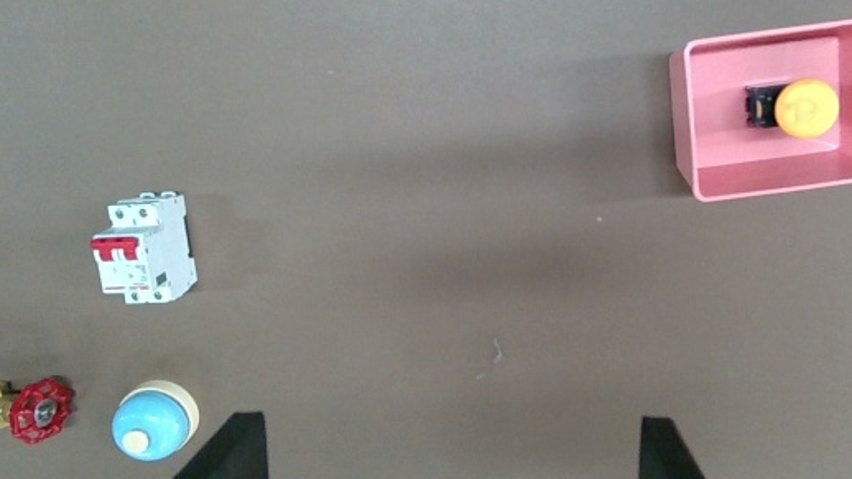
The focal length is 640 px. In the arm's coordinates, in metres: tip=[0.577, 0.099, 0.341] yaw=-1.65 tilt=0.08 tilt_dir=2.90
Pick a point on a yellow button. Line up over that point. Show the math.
Yellow button: pixel (810, 104)
Spot straight below the gripper: (487, 193)
Offset right in the image ≈ 0.211 m
Offset up in the image ≈ 0.070 m
Image right, in the arm's axes = (cos(yaw), sin(yaw)) = (cos(-1.65), sin(-1.65)) = (-0.079, -0.997)
Image up, in the arm's axes = (-sin(yaw), cos(yaw)) = (0.997, -0.079)
Move = offset right · image right + offset up · image up = 0.211 · (-0.079, -0.997) + 0.070 · (0.997, -0.079) = (0.053, -0.216) m
New position = tip + move = (0.577, 0.099) + (0.053, -0.216) = (0.630, -0.117) m
Distance to move = √(0.053² + (-0.216)²) = 0.222 m
Lined up before the move (within 0.02 m)? 0.222 ≥ 0.02, so no
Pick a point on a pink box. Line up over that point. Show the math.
Pink box: pixel (729, 158)
Spot straight below the gripper: (487, 193)
Offset right in the image ≈ 0.190 m
Offset up in the image ≈ 0.025 m
Image right, in the arm's axes = (cos(yaw), sin(yaw)) = (cos(-1.65), sin(-1.65)) = (-0.079, -0.997)
Image up, in the arm's axes = (-sin(yaw), cos(yaw)) = (0.997, -0.079)
Move = offset right · image right + offset up · image up = 0.190 · (-0.079, -0.997) + 0.025 · (0.997, -0.079) = (0.010, -0.191) m
New position = tip + move = (0.577, 0.099) + (0.010, -0.191) = (0.587, -0.092) m
Distance to move = √(0.010² + (-0.191)²) = 0.191 m
Lined up before the move (within 0.02 m)? 0.191 ≥ 0.02, so no
